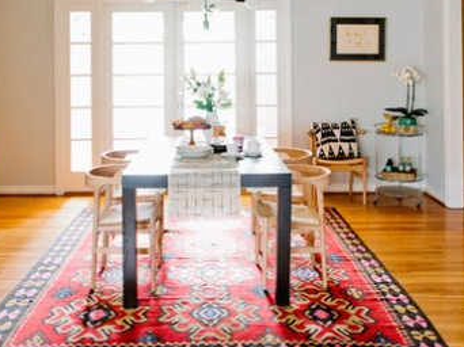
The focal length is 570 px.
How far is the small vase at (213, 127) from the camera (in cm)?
427.9
